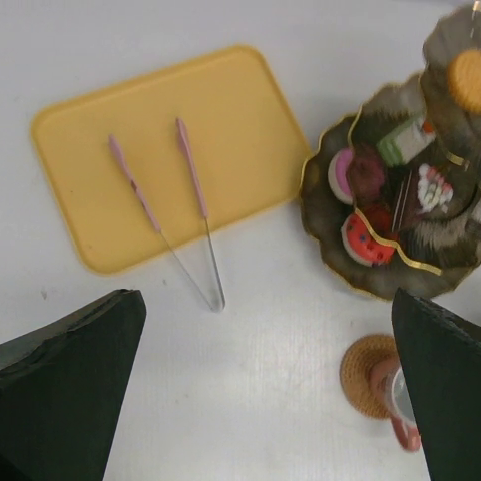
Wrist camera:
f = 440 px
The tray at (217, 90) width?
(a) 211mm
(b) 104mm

a

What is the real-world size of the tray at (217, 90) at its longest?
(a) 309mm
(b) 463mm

a

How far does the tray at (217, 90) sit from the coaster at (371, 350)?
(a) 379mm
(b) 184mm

a

